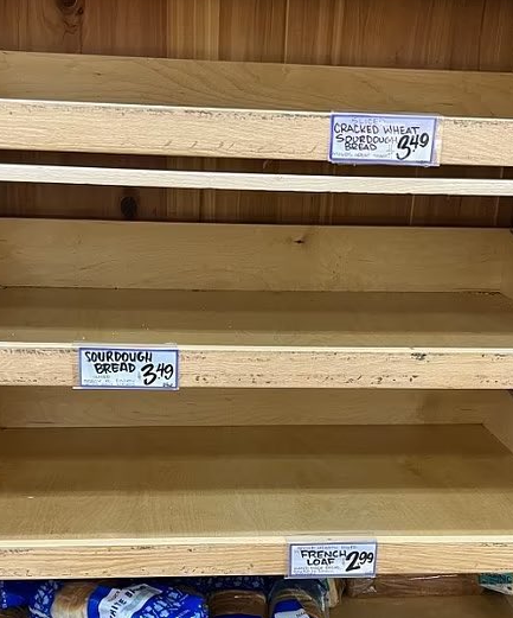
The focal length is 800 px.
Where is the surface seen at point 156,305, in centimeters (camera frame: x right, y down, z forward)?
(-19, -1, 149)

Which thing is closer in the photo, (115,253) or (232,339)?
(232,339)

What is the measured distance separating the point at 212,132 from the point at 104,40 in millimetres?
611

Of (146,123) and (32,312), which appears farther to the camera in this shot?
(32,312)

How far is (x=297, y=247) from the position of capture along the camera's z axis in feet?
5.30

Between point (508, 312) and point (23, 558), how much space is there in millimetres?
984

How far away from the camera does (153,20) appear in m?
1.54

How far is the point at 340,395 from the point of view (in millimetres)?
1707

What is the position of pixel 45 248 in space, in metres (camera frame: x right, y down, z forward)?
(-0.41, -0.12, 1.56)

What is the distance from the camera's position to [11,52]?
1.49 metres

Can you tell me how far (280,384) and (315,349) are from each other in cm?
7

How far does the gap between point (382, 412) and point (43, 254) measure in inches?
30.9

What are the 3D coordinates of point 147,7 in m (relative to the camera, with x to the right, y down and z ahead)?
(-0.21, -0.57, 1.54)

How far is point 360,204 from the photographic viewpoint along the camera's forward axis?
1.69m

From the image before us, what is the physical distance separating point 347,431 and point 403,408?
14 centimetres

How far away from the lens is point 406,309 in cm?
154

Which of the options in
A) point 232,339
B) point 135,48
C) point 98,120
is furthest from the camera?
point 135,48

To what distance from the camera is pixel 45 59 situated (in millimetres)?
1503

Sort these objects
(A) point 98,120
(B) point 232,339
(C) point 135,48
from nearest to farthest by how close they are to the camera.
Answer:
(A) point 98,120, (B) point 232,339, (C) point 135,48

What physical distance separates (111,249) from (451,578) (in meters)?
0.99

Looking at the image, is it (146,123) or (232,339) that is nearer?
(146,123)

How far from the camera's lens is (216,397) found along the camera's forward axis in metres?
1.67

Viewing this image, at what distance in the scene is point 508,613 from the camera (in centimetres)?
163
